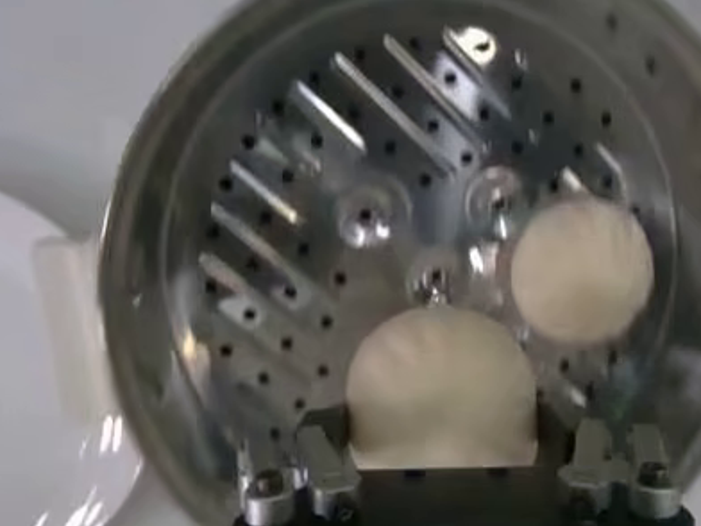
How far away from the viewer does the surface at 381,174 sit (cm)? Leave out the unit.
30.8
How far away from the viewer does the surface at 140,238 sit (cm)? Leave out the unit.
26.0
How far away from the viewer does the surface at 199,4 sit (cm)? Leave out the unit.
43.0
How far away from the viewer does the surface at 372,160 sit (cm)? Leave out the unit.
30.6
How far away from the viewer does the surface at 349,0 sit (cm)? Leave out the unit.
28.6
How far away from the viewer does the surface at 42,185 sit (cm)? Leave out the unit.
44.7
